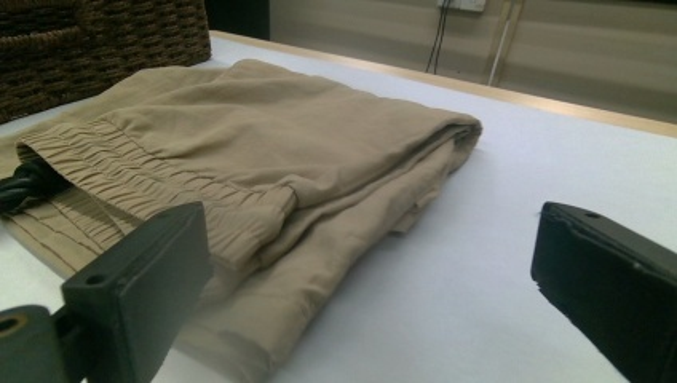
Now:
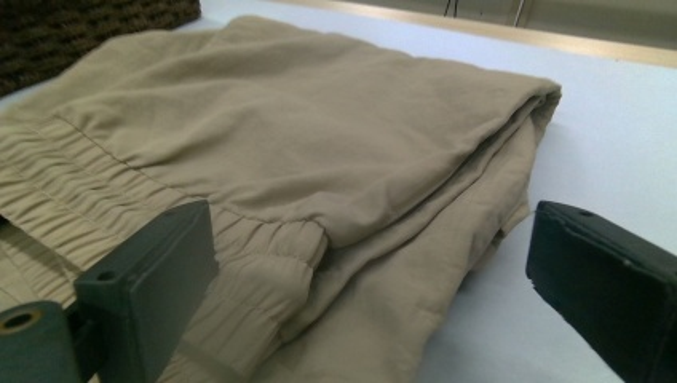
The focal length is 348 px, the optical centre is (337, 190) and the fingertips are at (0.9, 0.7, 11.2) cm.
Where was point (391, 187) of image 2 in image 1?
[342, 170]
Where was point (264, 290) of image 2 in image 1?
[252, 221]
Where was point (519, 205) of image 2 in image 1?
[431, 189]
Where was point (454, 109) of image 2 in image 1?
[397, 130]
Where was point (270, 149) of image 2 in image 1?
[261, 152]
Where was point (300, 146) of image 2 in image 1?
[284, 151]
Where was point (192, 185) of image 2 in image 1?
[202, 171]
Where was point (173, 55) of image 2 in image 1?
[189, 84]
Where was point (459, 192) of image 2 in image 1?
[390, 179]
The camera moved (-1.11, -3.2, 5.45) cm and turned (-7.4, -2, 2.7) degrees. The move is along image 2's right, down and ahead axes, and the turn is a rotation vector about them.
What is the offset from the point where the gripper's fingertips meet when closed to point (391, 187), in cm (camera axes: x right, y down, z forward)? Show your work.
Match in image 1: (342, 170)
Lens distortion: small
Corrected for the turn = (342, 170) rotated by (7.4, 2, -2.7) degrees = (352, 124)
Disparity in y = 124 - 187 = -63 px
Pixels from centre = 124 - 190 = -66 px
Depth = (focal length · move down - pixels from centre · move ahead) / disparity = (348 · (-3.2) - (-66) · 5.45) / (-63) = (-1113.6 - (-359.7)) / (-63) = -753.9 / (-63) = 12.0 cm
Right of the camera = (x - centre x) · depth / focal length = (391 - 337) · 12.0 / 348 = 1.9 cm
Down from the camera = (y - centre y) · depth / focal length = (187 - 190) · 12.0 / 348 = -0.1 cm
Offset = (right, down, depth) - fingertips = (1.9, -0.1, 12.0) - (0.9, 0.7, 11.2) = (1.0, -0.8, 0.8) cm
Between the fingers? maybe
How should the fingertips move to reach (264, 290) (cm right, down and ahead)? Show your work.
Match in image 1: (252, 221)
Lens distortion: small
Corrected for the turn = (252, 221) rotated by (7.4, 2, -2.7) degrees = (266, 180)
Disparity in y = 180 - 290 = -110 px
Pixels from centre = 180 - 190 = -10 px
Depth = (focal length · move down - pixels from centre · move ahead) / disparity = (348 · (-3.2) - (-10) · 5.45) / (-110) = (-1113.6 - (-54.5)) / (-110) = -1059.1 / (-110) = 9.6 cm
Right of the camera = (x - centre x) · depth / focal length = (264 - 337) · 9.6 / 348 = -2.0 cm
Down from the camera = (y - centre y) · depth / focal length = (290 - 190) · 9.6 / 348 = 2.8 cm
Offset = (right, down, depth) - fingertips = (-2.0, 2.8, 9.6) - (0.9, 0.7, 11.2) = (-2.9, 2.1, -1.6) cm
Between the fingers? maybe
